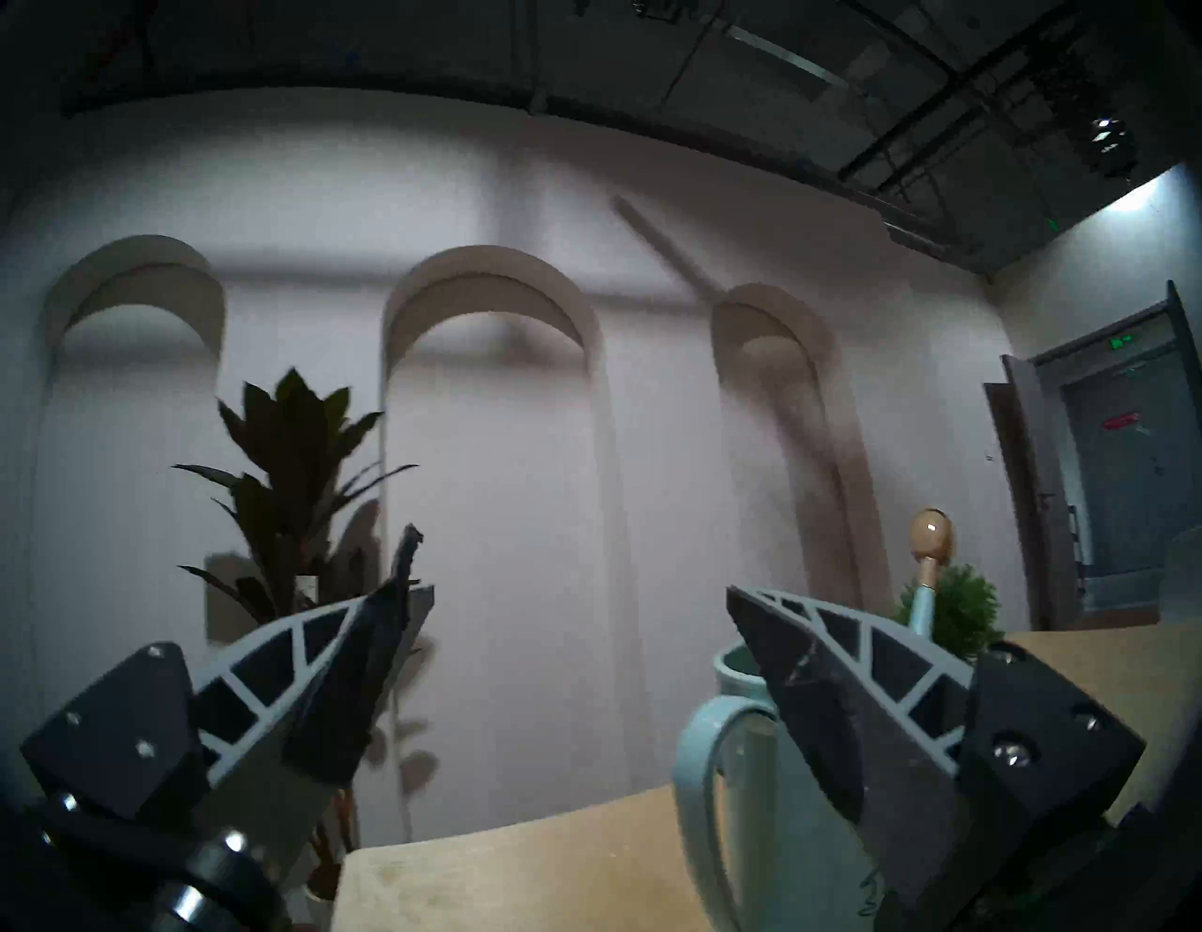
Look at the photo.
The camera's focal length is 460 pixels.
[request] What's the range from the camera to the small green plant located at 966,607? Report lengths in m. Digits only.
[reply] 0.409
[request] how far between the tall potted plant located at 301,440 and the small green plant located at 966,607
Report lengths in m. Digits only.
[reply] 1.254
